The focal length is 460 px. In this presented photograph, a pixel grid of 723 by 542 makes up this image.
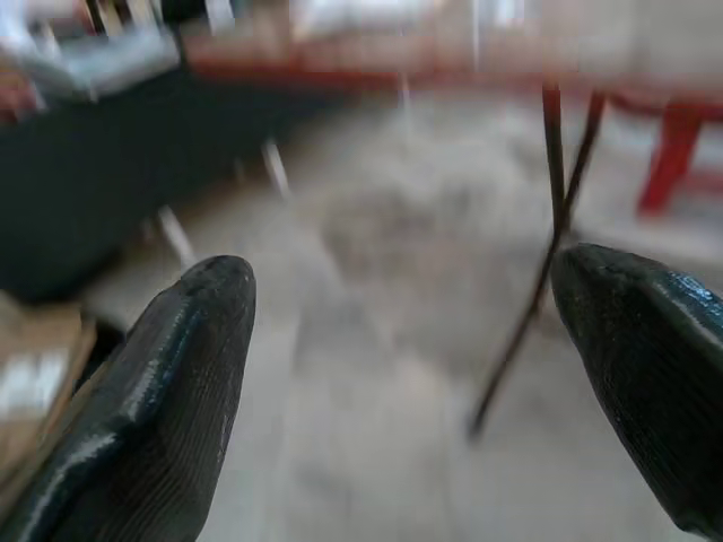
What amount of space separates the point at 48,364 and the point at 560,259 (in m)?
0.876

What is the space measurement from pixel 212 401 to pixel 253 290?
0.105 feet

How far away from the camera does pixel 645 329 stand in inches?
2.76

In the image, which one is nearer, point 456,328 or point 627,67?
point 627,67

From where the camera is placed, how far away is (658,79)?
20.2 centimetres

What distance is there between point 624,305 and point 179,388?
0.229 feet

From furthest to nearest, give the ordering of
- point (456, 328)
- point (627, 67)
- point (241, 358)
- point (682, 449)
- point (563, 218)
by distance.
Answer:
1. point (456, 328)
2. point (563, 218)
3. point (627, 67)
4. point (241, 358)
5. point (682, 449)

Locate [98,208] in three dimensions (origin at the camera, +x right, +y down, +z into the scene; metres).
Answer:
(-0.568, -0.130, 0.987)

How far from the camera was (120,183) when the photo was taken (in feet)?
3.284

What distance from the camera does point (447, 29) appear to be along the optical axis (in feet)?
0.950

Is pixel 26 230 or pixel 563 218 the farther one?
pixel 26 230

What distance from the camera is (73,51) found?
856 millimetres

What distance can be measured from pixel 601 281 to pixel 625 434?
26 millimetres

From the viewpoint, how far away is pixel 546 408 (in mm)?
854

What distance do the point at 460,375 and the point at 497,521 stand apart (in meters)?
0.263

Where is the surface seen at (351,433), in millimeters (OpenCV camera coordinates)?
(-18, 315, 874)

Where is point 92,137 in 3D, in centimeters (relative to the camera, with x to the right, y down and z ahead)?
(-54.7, -26.7, 92.7)

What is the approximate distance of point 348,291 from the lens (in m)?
1.130

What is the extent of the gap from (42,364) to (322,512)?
53.2 cm

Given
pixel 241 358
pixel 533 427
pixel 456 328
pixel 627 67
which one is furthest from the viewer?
pixel 456 328

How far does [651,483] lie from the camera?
0.073 m

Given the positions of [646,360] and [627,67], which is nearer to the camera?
[646,360]

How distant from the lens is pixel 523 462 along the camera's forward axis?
801 mm
